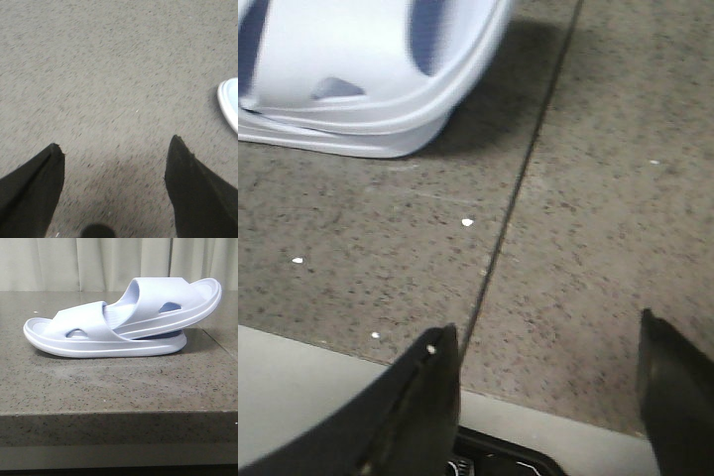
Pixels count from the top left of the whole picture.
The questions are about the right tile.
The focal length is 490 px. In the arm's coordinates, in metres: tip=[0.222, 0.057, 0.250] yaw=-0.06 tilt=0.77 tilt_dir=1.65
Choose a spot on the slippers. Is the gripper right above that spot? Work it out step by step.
Slippers: at (352, 69)
Spot straight below the gripper: (585, 400)
Error right in the picture ≈ -0.101 m
Error up in the picture ≈ 0.149 m
Picture right, in the arm's axes = (cos(yaw), sin(yaw)) = (cos(-0.06), sin(-0.06)) = (0.998, -0.060)
Picture up, in the arm's axes = (-sin(yaw), cos(yaw)) = (0.060, 0.998)
Move = error right × picture right + error up × picture up = -0.101 × (0.998, -0.060) + 0.149 × (0.060, 0.998) = (-0.092, 0.155) m
Goal = tip + move = (0.222, 0.057) + (-0.092, 0.155) = (0.130, 0.212) m
Length of the move = √((-0.092)² + 0.155²) = 0.180 m
Lined up (within 0.02 m)? 0.180 ≥ 0.02, so no
